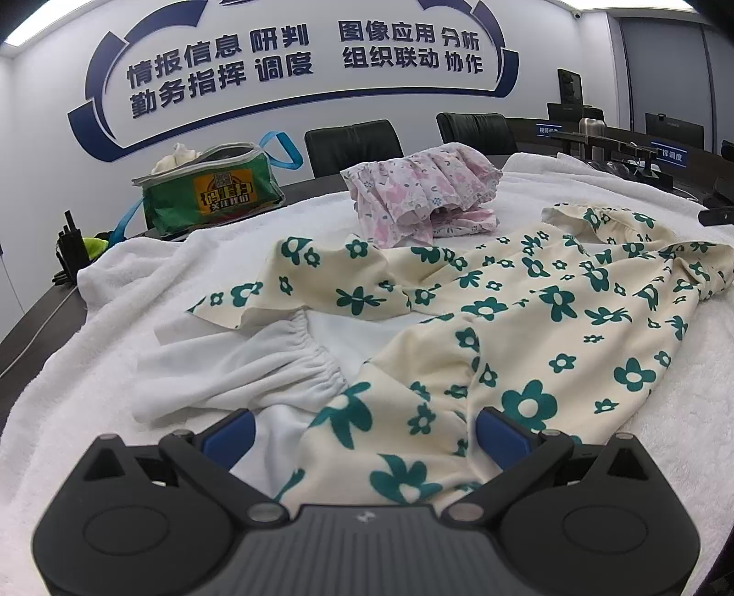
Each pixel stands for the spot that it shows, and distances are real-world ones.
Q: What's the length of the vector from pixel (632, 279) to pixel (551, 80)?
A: I'd say 13.8 ft.
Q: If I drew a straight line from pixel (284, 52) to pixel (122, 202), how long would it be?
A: About 5.4 ft apart.
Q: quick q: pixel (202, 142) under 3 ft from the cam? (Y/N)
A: N.
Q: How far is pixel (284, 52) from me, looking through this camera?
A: Pixel (284, 52) sits about 6.1 ft away.
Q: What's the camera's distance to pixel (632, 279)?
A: Pixel (632, 279) sits about 0.7 ft away.
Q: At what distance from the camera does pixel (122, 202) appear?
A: Maybe 6.3 ft.
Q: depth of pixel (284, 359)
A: 0.6 ft.
